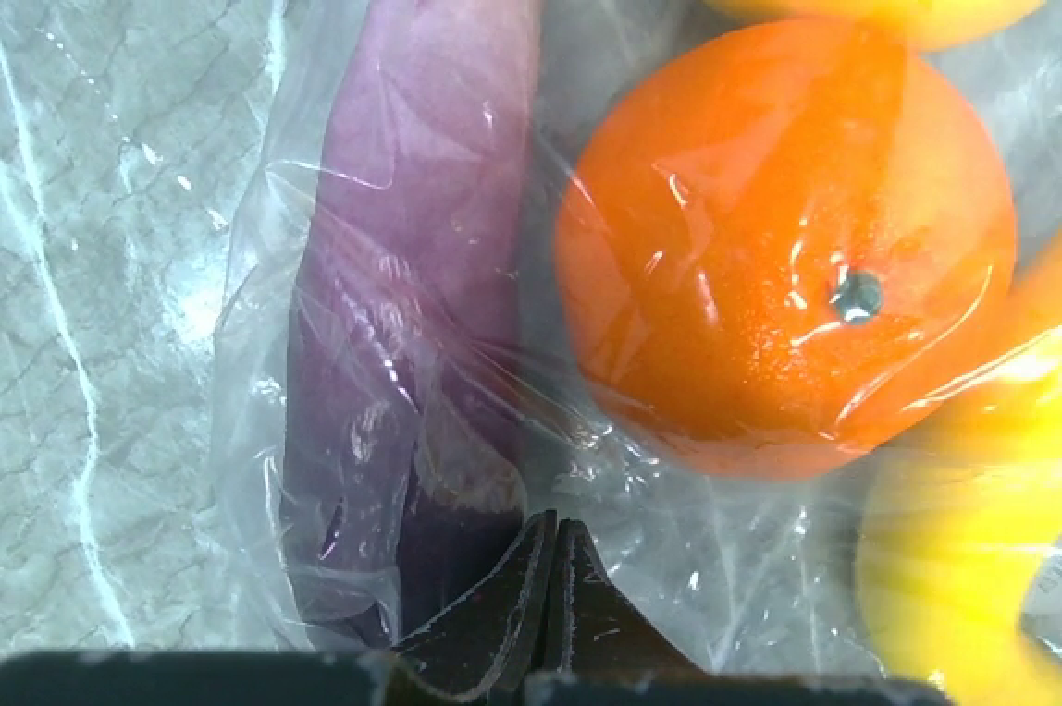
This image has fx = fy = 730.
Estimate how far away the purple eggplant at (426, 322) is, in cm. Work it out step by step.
Real span ≈ 4.7 cm
Opposite edges: (290, 318), (516, 326)
Span in the image = √((516 - 290)² + (326 - 318)²) = 226 px
Depth = focal length · real span / span in the image = 730 · 4.7 / 226 = 15.2 cm
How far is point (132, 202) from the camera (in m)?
0.142
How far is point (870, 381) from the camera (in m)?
0.121
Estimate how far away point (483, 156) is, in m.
0.144
